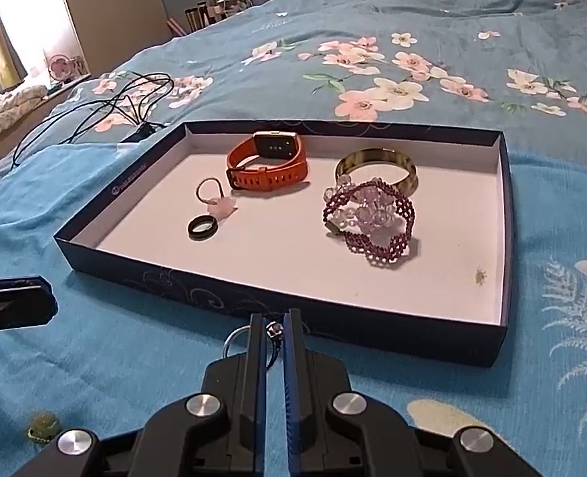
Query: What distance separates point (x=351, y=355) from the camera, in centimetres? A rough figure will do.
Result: 20 cm.
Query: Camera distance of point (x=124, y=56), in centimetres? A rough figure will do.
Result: 240 cm.
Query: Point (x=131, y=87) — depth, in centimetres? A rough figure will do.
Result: 102 cm.
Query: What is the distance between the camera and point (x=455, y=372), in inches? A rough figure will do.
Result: 7 in.
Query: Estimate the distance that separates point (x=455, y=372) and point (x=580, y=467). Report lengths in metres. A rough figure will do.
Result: 0.08 m.
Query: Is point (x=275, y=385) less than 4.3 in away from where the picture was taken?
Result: No.
